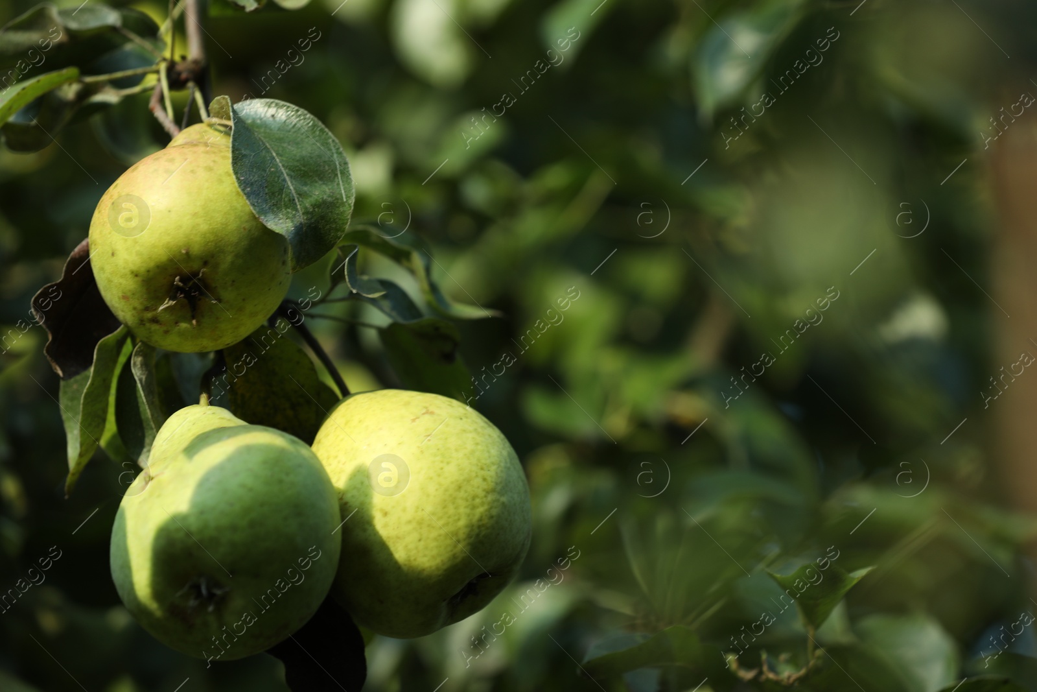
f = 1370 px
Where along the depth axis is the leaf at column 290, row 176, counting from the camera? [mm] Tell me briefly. Maybe 399 millimeters.
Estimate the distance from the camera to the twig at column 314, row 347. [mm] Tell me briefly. About 458 millimeters.
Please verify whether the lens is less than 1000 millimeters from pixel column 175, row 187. Yes
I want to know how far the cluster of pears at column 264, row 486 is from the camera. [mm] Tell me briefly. Close to 376 millimeters.
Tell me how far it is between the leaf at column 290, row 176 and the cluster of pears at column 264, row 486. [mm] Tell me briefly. Around 91 millimeters.
